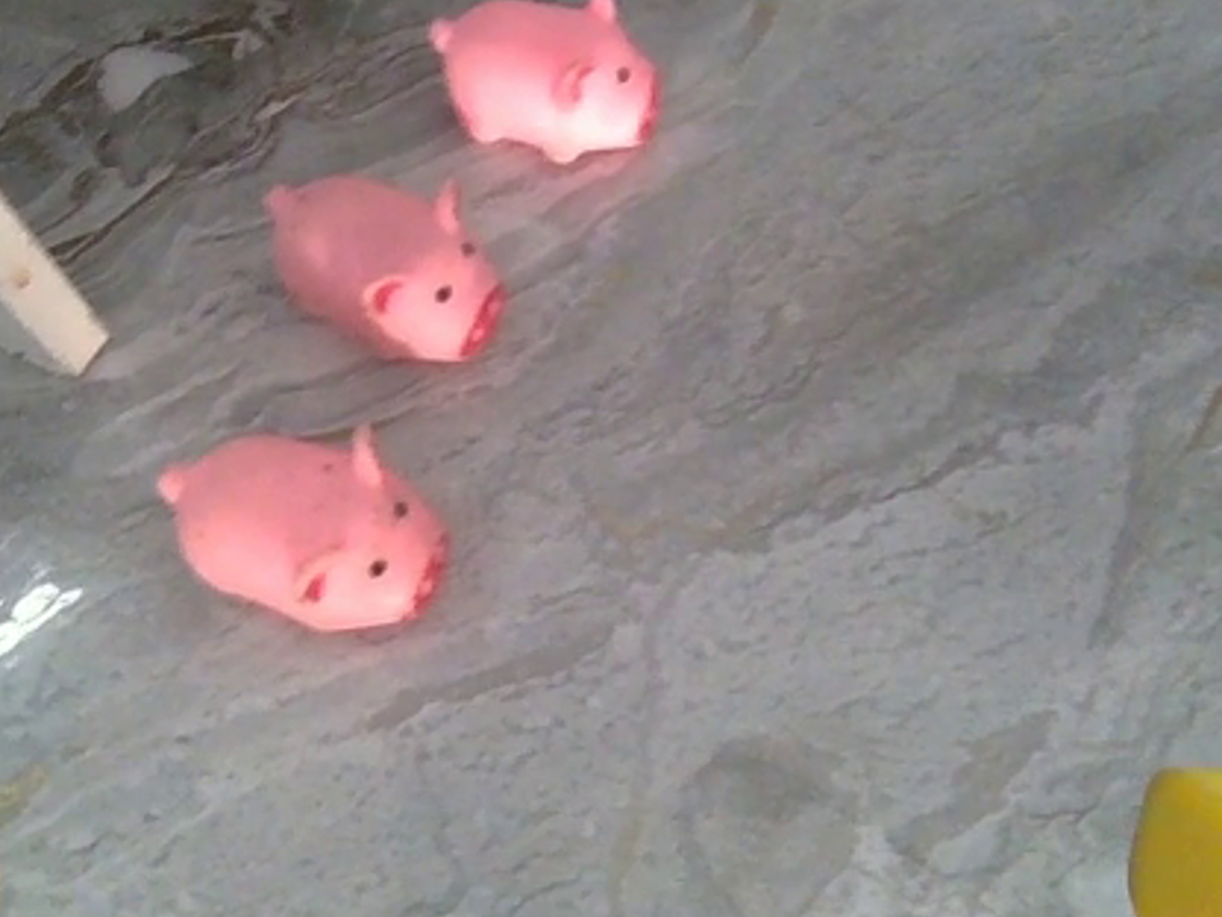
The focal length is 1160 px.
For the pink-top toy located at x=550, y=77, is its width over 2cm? Yep
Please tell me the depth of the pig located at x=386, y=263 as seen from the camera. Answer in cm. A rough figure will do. 22cm
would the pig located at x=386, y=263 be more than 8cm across Nope
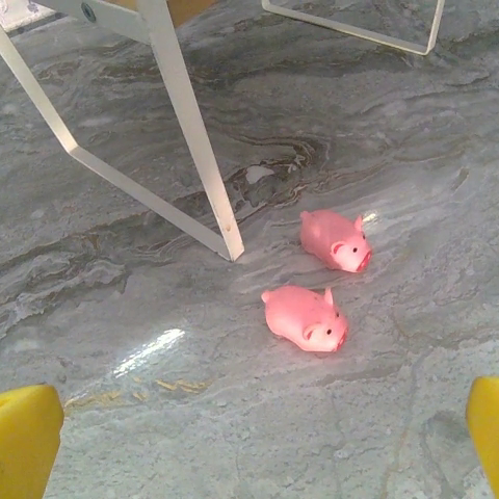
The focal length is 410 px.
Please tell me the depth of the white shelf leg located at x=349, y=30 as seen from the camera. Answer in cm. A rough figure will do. 42cm
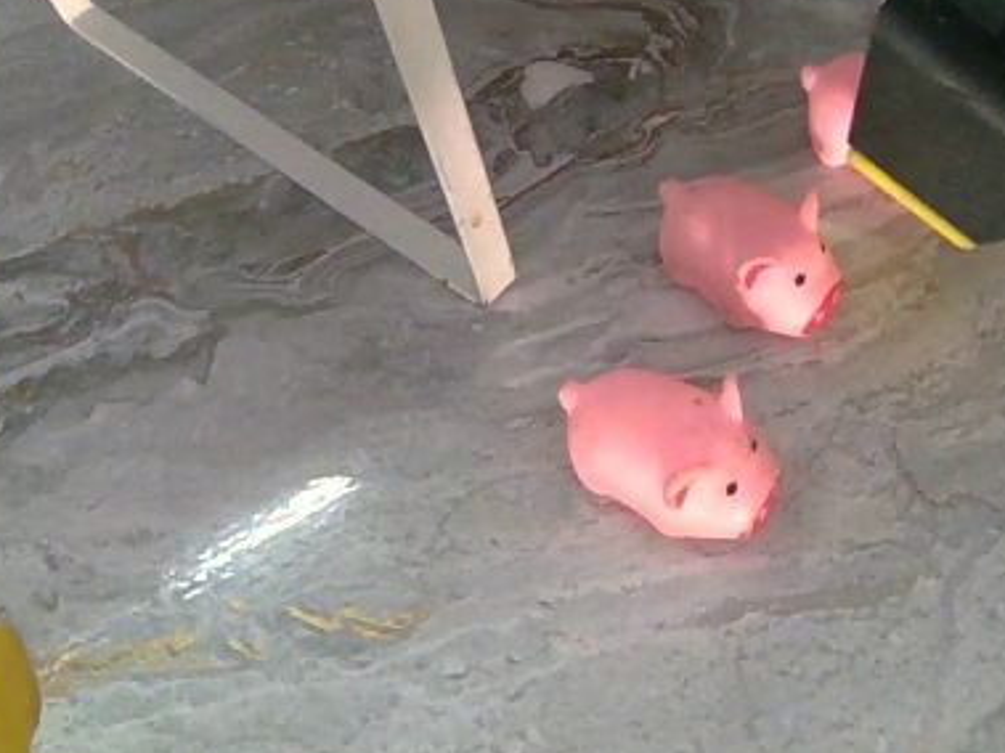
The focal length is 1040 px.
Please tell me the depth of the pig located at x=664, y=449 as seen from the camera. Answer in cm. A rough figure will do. 22cm
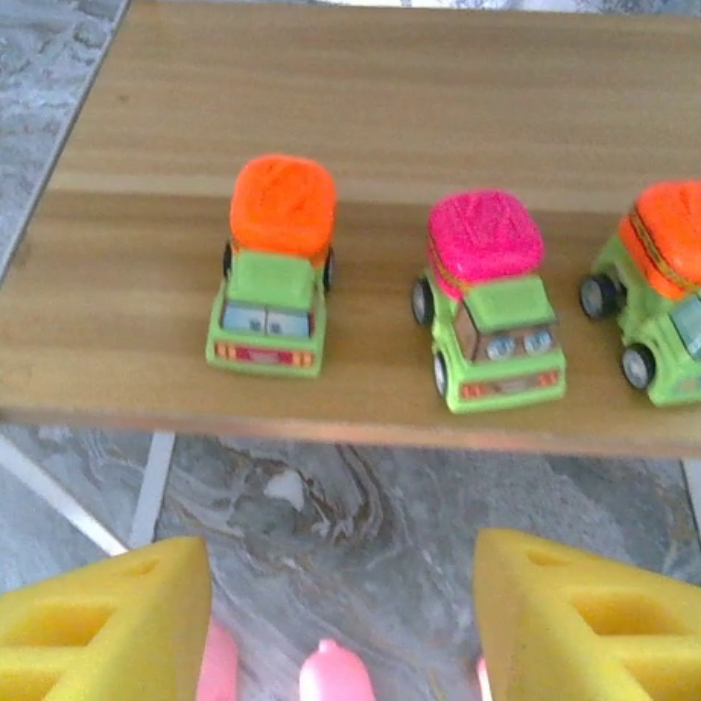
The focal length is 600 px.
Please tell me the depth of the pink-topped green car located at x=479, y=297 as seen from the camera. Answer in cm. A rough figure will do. 14cm
